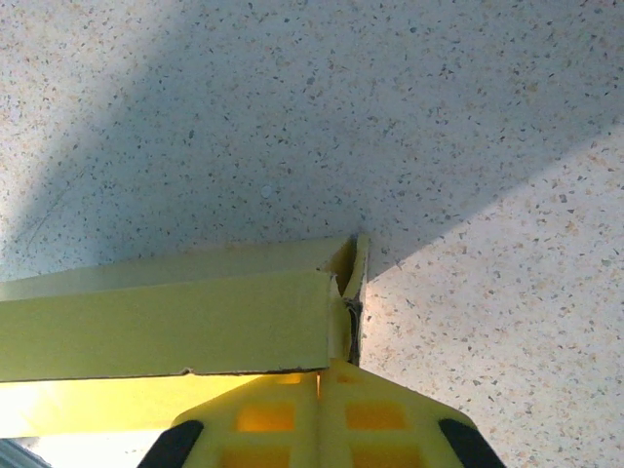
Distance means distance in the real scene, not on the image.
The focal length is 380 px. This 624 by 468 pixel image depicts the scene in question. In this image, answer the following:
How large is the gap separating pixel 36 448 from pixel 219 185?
0.277 metres

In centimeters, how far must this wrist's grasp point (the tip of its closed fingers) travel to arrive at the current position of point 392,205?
14.7

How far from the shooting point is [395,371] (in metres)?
0.232

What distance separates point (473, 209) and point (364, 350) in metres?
0.106

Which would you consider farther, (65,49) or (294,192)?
(65,49)

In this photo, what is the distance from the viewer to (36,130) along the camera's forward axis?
28.0 centimetres

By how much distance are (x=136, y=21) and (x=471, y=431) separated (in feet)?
0.969

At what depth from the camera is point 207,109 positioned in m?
0.245

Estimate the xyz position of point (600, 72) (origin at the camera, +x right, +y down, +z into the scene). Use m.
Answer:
(0.144, -0.083, 0.190)

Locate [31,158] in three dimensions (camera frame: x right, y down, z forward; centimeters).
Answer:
(-21.2, -6.0, 28.4)

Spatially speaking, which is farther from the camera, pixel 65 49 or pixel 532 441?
pixel 65 49

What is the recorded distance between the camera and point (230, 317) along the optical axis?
8.5 cm

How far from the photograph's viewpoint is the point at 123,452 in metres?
0.292

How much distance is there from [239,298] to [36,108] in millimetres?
289

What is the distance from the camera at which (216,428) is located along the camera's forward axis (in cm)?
6.2

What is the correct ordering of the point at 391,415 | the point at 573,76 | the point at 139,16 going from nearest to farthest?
1. the point at 391,415
2. the point at 573,76
3. the point at 139,16

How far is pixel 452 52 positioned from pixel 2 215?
1.128ft

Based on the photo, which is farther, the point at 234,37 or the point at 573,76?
the point at 234,37

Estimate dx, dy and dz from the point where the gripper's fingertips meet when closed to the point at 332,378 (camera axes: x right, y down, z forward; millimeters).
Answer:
(3, -5, -14)

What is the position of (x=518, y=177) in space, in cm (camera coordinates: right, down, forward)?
(11.0, -3.2, 20.4)

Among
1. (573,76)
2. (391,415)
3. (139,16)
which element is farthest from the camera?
(139,16)

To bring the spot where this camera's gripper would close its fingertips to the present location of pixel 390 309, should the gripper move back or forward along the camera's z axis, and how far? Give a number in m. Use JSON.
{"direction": "forward", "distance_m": 0.136}

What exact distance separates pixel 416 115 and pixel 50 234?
277 millimetres

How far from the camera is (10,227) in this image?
0.973 feet

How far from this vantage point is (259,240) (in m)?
0.245

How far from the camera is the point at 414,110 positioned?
214mm

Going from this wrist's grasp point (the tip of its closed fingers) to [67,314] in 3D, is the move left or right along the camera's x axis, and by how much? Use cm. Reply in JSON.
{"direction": "left", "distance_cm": 6.4}
